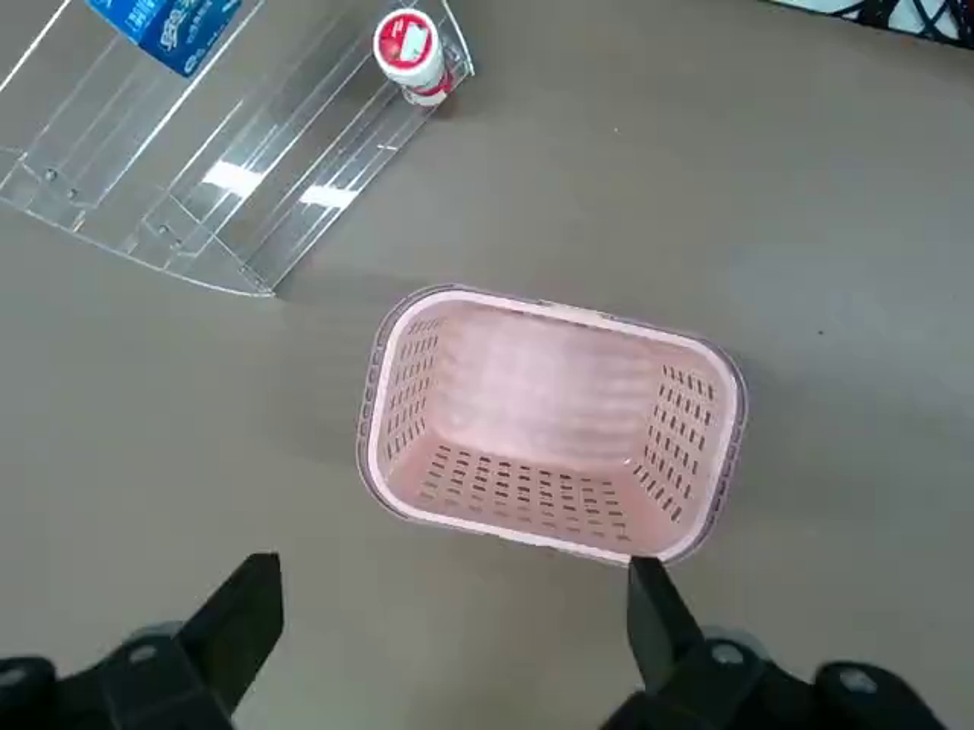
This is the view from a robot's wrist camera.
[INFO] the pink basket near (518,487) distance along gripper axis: 17 inches.
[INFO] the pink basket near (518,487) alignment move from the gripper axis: It's 1 inch right and 5 inches down.
